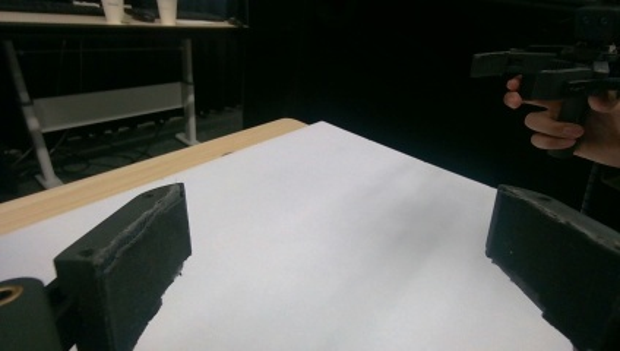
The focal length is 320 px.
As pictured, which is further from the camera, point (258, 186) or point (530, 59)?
point (258, 186)

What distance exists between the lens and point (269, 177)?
1.638ft

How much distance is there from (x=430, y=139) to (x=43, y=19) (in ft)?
3.910

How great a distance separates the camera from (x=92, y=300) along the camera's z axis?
5.7cm

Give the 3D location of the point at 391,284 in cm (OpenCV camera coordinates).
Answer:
(8.9, 11.9, 34.8)

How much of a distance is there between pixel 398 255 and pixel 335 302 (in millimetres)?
114

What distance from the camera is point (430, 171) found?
59.9 cm

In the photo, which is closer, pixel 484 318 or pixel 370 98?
pixel 484 318

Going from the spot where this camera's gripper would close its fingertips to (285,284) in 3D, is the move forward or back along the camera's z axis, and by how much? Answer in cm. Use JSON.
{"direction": "forward", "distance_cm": 21.4}

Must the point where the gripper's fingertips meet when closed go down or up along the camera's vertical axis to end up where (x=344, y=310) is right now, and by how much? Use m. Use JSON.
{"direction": "down", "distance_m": 0.125}

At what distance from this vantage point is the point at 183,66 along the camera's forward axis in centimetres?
178.5

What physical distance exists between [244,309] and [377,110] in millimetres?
992

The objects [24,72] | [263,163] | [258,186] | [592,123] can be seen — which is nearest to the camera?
[592,123]

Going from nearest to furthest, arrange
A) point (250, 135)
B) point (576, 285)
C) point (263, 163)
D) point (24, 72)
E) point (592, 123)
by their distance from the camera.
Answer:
1. point (576, 285)
2. point (592, 123)
3. point (263, 163)
4. point (250, 135)
5. point (24, 72)

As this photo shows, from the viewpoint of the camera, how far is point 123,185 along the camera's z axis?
46.1 centimetres

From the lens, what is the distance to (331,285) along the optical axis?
333mm

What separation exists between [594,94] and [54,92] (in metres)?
1.992

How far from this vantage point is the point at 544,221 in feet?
0.240

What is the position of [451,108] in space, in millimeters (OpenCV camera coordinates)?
(424, -201, 954)

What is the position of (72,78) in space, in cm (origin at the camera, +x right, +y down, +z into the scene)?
(-118.7, -48.7, 157.1)

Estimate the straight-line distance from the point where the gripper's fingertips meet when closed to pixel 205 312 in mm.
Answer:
233

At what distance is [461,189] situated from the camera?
0.556 m

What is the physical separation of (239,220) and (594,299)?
0.372 meters

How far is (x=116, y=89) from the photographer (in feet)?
5.272

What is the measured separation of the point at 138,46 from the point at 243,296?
186.6 cm

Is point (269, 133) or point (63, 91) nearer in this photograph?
point (269, 133)

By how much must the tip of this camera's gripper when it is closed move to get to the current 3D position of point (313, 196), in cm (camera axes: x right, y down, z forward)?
(-0.5, 2.4, 35.9)
